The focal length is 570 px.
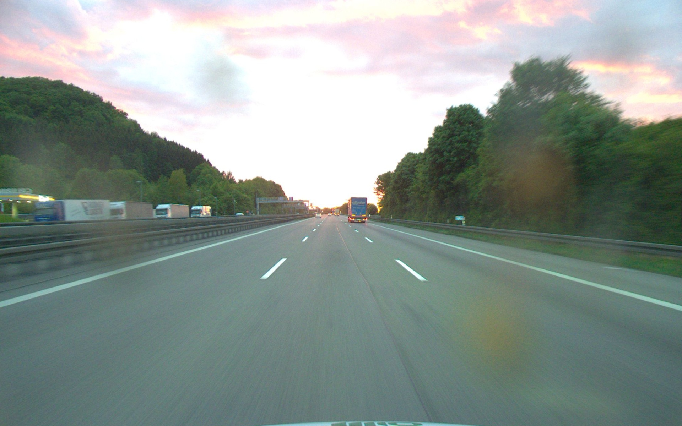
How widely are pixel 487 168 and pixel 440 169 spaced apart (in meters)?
17.0

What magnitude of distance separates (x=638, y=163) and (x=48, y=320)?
25.7 metres

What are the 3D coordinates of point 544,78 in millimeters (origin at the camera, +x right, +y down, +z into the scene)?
(13840, -8754, 40176)

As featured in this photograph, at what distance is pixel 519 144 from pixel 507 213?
519 cm

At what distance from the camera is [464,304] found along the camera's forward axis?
10.0 metres

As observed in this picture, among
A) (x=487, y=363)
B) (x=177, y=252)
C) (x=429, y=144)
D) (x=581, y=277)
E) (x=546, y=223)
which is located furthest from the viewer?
(x=429, y=144)

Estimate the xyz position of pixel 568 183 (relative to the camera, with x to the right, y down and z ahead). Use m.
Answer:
(12.96, -1.45, 33.46)

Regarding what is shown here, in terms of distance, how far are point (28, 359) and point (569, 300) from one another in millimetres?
8811

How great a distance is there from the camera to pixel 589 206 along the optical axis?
99.3 feet

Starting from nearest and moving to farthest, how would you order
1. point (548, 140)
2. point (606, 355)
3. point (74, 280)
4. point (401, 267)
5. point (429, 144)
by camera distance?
point (606, 355) → point (74, 280) → point (401, 267) → point (548, 140) → point (429, 144)

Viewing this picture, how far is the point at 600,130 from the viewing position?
3277 cm

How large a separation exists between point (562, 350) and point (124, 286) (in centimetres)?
878

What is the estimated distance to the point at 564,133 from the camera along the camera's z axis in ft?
109

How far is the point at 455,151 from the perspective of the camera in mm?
60894

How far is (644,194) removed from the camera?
25416mm

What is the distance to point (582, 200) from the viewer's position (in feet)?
108

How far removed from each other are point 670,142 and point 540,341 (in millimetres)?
20876

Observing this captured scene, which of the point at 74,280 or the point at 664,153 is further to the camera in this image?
the point at 664,153

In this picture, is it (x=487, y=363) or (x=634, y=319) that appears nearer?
(x=487, y=363)

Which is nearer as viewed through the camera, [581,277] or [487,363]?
[487,363]

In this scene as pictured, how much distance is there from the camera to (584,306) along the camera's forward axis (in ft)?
32.5

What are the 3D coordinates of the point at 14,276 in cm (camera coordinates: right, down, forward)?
(-755, 146, 1304)

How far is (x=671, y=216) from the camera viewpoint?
75.9 feet
